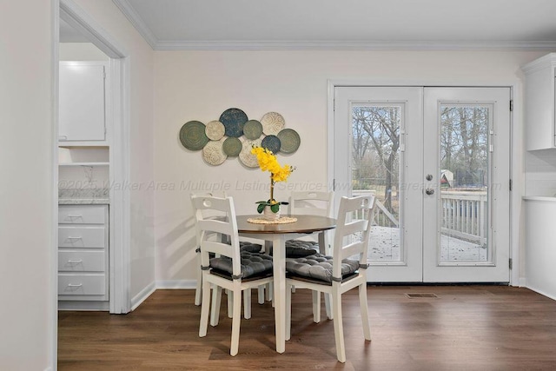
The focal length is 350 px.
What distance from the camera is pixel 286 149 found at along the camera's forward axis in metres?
3.47

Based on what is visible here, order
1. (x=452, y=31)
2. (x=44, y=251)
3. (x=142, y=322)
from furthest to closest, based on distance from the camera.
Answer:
(x=452, y=31) > (x=142, y=322) > (x=44, y=251)

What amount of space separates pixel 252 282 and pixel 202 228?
469 millimetres

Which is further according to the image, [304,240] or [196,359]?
[304,240]

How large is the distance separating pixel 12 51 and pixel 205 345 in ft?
6.19

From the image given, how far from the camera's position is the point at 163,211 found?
11.5 ft

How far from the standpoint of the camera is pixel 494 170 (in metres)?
3.49

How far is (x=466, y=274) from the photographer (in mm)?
3518

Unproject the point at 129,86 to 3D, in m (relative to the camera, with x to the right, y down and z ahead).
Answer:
(-1.21, -0.80, 2.87)

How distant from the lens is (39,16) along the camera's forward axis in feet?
5.72

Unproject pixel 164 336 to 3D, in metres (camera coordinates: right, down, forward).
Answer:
(-0.76, 1.02, 2.38)

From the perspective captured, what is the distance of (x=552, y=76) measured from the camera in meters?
3.19

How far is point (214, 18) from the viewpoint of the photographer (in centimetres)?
299

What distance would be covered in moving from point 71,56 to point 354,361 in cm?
335

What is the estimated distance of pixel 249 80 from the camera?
138 inches

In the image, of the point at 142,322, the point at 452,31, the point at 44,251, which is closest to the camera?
the point at 44,251

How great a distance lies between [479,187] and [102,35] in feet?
11.6

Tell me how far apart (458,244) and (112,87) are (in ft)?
11.4

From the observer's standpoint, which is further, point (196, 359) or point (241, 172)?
point (241, 172)

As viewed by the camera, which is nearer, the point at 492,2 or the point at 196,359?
the point at 196,359

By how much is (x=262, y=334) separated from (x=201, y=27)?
260cm

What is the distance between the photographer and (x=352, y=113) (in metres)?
3.52

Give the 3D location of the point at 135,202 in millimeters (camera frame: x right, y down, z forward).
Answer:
(-1222, 149, 3027)
